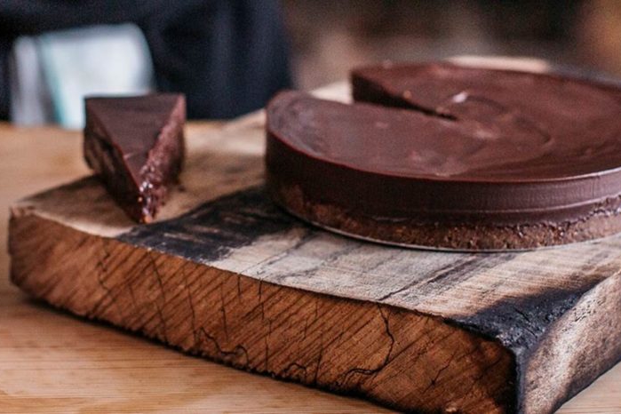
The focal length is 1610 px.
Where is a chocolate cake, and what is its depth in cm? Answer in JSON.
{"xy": [136, 148], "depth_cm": 87.1}
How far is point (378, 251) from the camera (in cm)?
82.0
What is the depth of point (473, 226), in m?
0.82
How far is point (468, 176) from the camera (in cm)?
81.8
